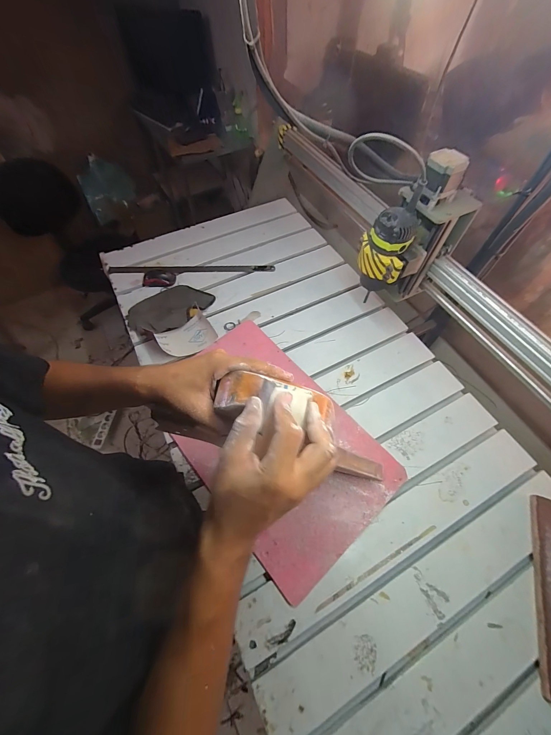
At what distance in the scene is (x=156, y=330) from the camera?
766mm

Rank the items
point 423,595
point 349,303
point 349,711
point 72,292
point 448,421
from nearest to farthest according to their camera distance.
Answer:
point 349,711 → point 423,595 → point 448,421 → point 349,303 → point 72,292

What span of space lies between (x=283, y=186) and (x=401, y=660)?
1344 millimetres

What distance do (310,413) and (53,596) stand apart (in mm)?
244

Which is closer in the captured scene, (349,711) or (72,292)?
(349,711)

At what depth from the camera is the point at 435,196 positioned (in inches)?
20.08

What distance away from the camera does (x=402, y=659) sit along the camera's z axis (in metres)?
0.469

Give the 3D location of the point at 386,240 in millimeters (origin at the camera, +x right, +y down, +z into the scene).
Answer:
(212, -242, 549)

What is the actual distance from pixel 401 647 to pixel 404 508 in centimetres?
21.4

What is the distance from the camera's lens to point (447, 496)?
588mm

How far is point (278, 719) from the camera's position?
0.435 metres

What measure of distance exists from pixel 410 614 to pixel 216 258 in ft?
3.232

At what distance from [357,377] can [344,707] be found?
0.585 m

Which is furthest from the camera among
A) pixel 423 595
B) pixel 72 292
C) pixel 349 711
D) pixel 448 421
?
pixel 72 292

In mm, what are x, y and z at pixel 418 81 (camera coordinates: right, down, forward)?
(590, -1176, 1180)

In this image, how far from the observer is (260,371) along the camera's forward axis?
12.05 inches

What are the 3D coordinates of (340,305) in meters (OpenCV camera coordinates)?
(0.192, -0.183, 0.841)

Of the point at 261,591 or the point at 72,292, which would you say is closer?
the point at 261,591

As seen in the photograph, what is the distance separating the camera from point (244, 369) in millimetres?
306

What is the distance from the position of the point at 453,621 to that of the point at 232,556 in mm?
491

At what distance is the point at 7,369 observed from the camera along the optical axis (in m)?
0.323

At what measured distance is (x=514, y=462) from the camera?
616mm

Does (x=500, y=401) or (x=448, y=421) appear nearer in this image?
(x=448, y=421)
